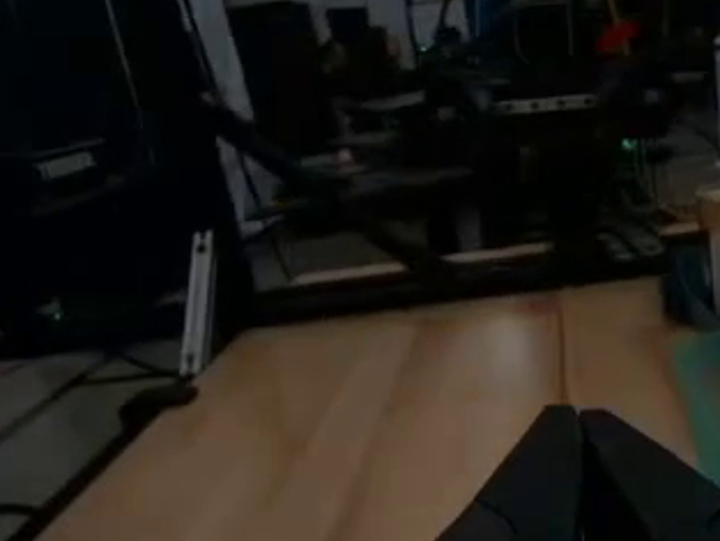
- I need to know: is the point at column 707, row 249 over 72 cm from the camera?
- No.
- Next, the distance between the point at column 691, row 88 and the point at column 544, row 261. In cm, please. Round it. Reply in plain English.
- I get 25 cm.
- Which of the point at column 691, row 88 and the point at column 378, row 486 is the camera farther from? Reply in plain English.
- The point at column 691, row 88 is farther.
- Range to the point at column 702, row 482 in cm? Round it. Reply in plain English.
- Around 7 cm.
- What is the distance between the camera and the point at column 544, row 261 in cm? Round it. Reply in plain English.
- About 76 cm from the camera.
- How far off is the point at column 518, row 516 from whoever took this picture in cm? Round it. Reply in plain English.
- The point at column 518, row 516 sits about 7 cm away.
